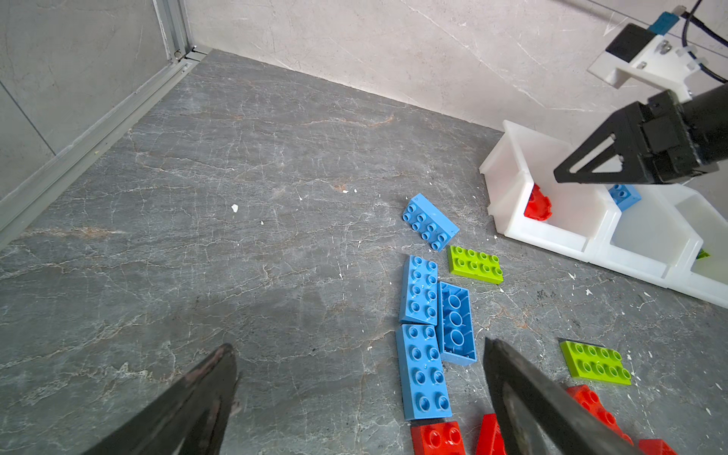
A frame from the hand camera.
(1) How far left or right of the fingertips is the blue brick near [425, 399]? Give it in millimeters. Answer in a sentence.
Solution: Lining my fingers up with the blue brick near [425, 399] takes a sideways move of 50 mm to the right.
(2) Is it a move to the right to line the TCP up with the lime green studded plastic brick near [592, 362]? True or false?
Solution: True.
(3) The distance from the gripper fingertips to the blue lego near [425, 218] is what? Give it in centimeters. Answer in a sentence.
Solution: The gap between the jaw tips and the blue lego near [425, 218] is about 22.8 cm.
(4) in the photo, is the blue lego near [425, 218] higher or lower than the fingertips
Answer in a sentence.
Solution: The blue lego near [425, 218] is higher in the photo.
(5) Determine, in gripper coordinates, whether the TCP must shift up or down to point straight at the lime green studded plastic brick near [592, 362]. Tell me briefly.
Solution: Go down.
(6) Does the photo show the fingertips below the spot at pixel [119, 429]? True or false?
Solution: False.
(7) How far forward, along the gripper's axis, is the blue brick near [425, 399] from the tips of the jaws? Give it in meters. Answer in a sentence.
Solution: Along where the gripper points, the separation between its tips and the blue brick near [425, 399] is 0.054 m.
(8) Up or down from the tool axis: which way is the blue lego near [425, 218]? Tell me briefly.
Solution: It's down.
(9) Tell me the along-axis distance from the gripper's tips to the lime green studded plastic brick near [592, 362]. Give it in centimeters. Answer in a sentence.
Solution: Along the gripper's pointing direction, the lime green studded plastic brick near [592, 362] lies ahead of the fingertips by 10.9 cm.
